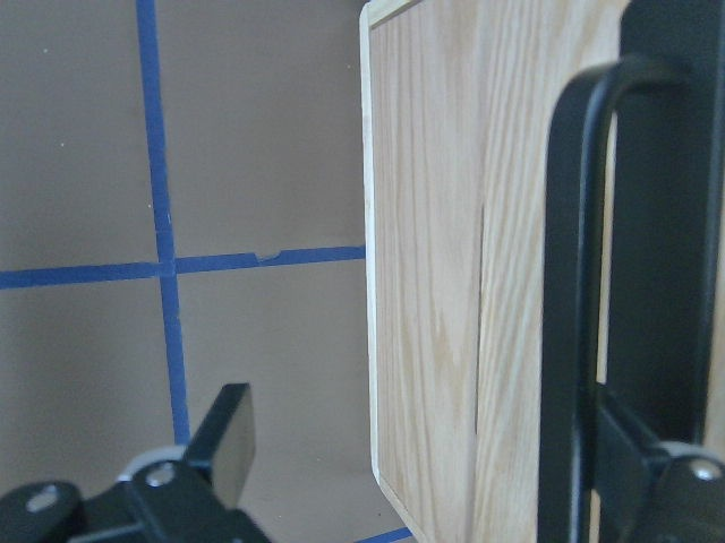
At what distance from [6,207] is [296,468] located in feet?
0.802

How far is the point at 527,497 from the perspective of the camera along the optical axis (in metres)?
0.223

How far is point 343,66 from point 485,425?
0.751 ft

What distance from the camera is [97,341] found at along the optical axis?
12.23 inches

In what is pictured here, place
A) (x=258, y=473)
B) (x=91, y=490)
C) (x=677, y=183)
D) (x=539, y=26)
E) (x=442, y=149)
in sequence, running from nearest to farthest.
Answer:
1. (x=677, y=183)
2. (x=539, y=26)
3. (x=442, y=149)
4. (x=91, y=490)
5. (x=258, y=473)

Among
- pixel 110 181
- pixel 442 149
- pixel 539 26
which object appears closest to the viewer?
pixel 539 26

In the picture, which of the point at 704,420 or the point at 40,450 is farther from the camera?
the point at 40,450

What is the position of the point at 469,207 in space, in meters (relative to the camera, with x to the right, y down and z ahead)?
(0.044, -0.028, 0.238)

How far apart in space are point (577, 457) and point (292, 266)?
24.4 centimetres

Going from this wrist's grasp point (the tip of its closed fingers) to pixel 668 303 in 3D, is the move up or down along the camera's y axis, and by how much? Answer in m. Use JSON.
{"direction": "up", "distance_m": 0.030}

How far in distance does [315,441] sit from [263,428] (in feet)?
0.133

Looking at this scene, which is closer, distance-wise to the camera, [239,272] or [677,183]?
[677,183]

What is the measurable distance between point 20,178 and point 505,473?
0.936ft

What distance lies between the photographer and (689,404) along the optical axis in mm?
129

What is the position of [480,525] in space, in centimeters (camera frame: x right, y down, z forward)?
(5.3, 12.5, 25.8)

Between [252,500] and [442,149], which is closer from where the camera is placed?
[442,149]

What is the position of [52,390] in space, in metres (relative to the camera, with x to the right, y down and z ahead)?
(-0.185, 0.071, 0.307)

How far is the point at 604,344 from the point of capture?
14.8 centimetres

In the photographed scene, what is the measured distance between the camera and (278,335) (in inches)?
13.84

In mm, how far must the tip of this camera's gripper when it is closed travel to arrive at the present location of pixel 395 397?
185

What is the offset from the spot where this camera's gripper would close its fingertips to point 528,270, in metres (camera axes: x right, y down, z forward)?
(0.049, -0.038, 0.047)

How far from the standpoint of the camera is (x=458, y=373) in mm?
263

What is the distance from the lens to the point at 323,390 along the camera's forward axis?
372 millimetres

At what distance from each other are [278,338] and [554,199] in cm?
25.6

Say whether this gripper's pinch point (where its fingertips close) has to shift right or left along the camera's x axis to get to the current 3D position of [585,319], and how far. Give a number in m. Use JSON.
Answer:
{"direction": "right", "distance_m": 0.039}

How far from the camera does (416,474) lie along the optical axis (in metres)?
0.322

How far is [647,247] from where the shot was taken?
0.440 feet
